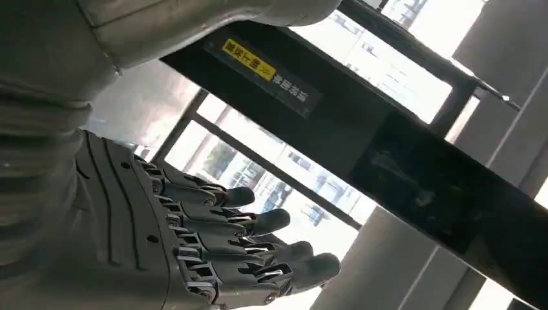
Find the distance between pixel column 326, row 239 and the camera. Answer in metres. 3.00 metres.
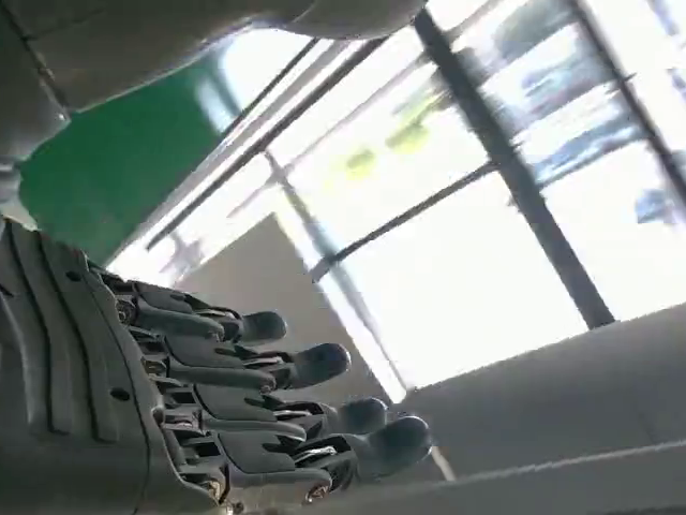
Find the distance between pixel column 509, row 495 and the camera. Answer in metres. 2.62 metres.
